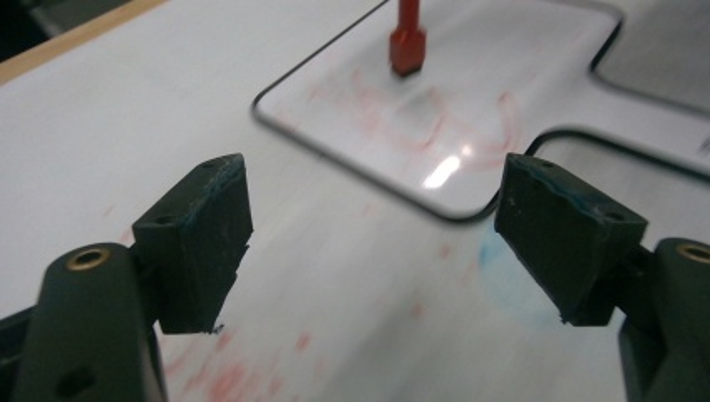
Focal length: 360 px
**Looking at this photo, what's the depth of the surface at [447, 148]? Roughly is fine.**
18 centimeters.

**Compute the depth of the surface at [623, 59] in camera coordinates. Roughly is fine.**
21 centimeters.

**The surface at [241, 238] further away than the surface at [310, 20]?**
No.

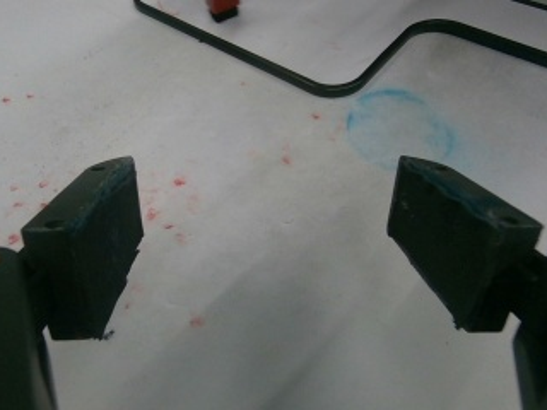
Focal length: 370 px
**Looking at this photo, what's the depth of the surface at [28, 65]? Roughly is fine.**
19 centimeters.

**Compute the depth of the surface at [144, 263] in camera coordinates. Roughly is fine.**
13 centimeters.

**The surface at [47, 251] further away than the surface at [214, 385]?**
No.

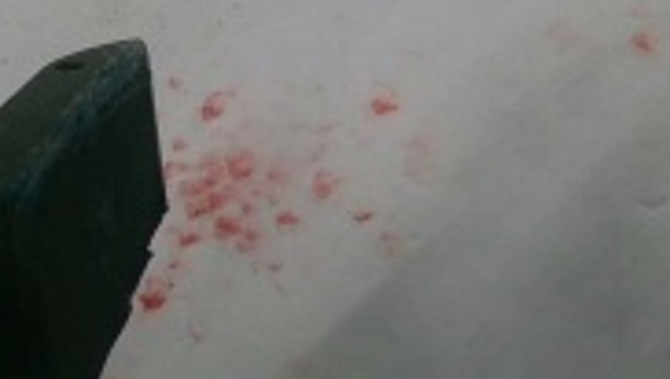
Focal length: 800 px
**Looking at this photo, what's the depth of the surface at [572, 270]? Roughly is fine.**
12 centimeters.

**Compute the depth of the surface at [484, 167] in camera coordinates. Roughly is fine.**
13 centimeters.

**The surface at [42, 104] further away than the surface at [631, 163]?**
No.

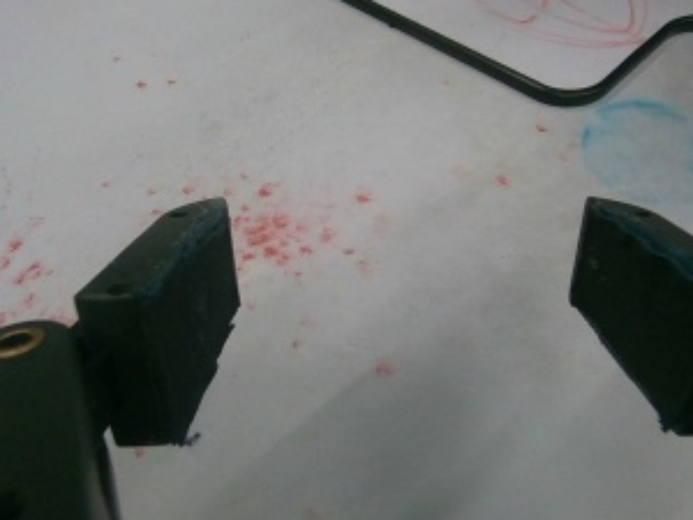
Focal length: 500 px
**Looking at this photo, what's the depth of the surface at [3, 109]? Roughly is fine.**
20 centimeters.

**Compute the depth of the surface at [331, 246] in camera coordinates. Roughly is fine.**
15 centimeters.

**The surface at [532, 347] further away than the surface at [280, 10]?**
No.

